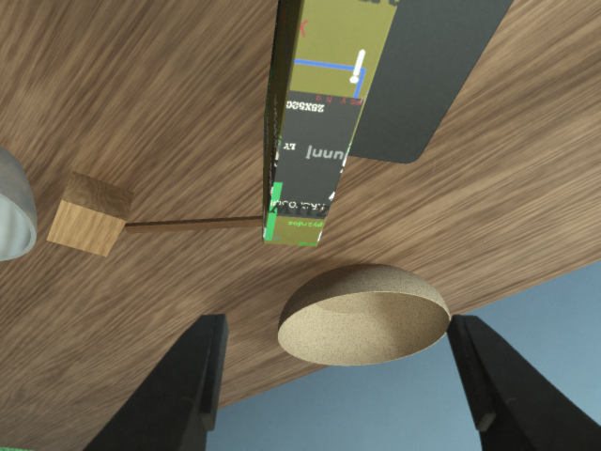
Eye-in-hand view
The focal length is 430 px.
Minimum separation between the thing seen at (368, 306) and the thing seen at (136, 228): 54 mm
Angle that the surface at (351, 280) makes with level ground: 76°
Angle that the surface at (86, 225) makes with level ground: 0°
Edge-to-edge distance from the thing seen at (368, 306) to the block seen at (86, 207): 152 mm
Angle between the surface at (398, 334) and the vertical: 28°
